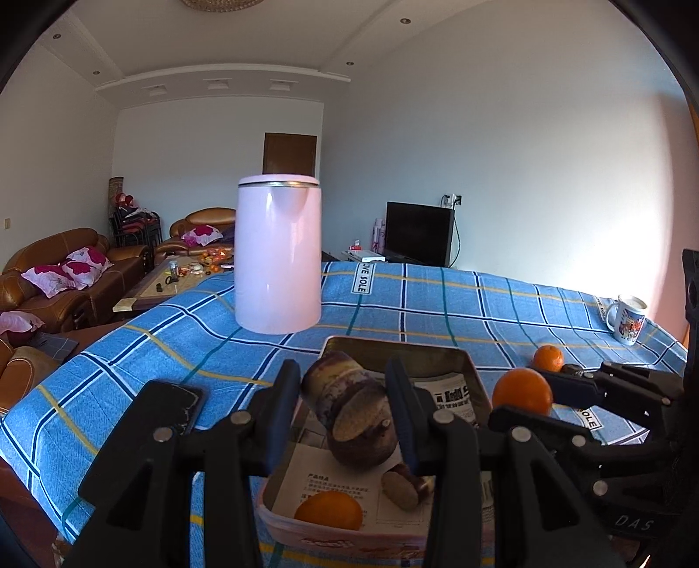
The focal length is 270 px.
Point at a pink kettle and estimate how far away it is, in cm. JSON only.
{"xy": [278, 253], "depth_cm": 33.2}
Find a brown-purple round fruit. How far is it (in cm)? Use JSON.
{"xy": [350, 415], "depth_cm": 10.7}
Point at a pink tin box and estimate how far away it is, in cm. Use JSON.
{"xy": [474, 376], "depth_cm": 22.4}
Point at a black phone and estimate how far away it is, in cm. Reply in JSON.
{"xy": [184, 406], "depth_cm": 19.6}
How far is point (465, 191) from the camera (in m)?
1.593
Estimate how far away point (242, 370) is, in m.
0.272
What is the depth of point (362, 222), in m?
2.992
